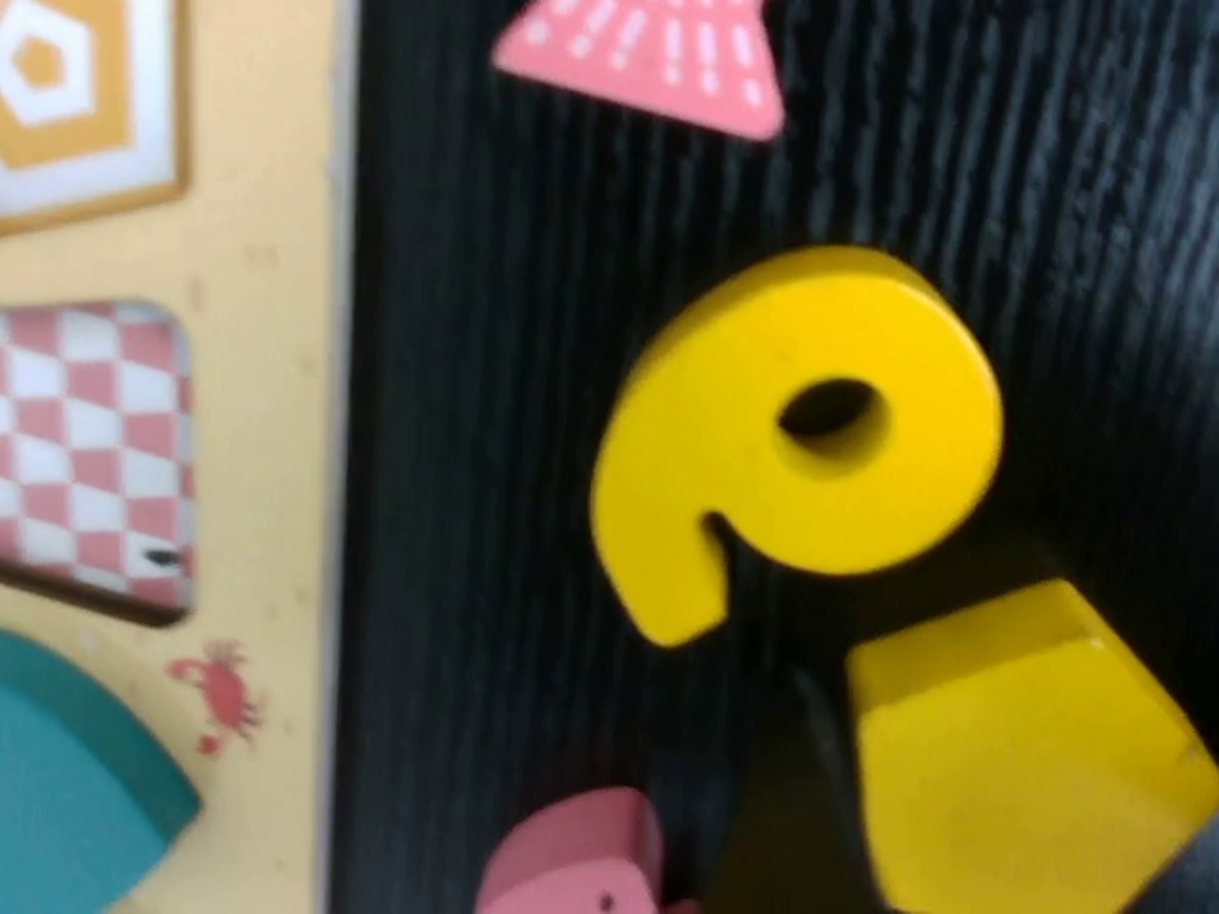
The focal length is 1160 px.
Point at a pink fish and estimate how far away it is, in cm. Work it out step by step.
Location: (692, 61)
Opposite edges: (501, 70), (774, 70)
Size in the image = 774 − 501 = 273 px
Physical size ≈ 2.1 cm
Distance from the camera = focal length × physical size / size in the image = 1160 × 2.1 / 273 = 8.9 cm
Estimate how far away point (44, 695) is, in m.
0.114
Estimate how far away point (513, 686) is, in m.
0.115
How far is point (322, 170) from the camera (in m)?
0.097
